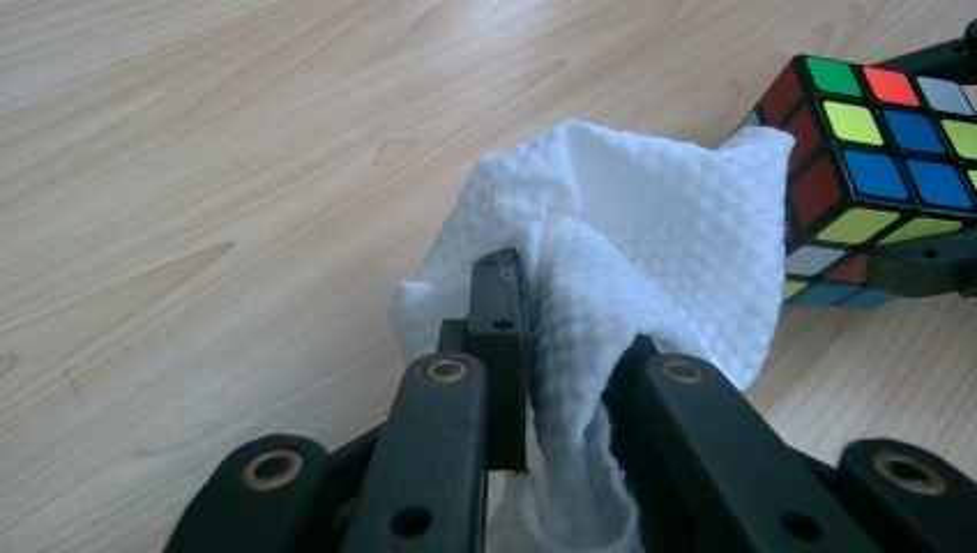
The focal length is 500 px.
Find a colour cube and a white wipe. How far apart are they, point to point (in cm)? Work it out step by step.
Colour cube: pixel (881, 123), depth ≈ 13.8 cm
White wipe: pixel (639, 217), depth ≈ 10.1 cm
Difference across the image ≈ 8.4 cm
Depth difference = 13.8 − 10.1 = 3.7 cm
Straight-line distance = √(difference across the image² + depth difference²) = √(8.4² + 3.7²) = 9.2 cm
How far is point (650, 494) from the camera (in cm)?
6.7
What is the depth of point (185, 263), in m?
0.179
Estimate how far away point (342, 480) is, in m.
0.063
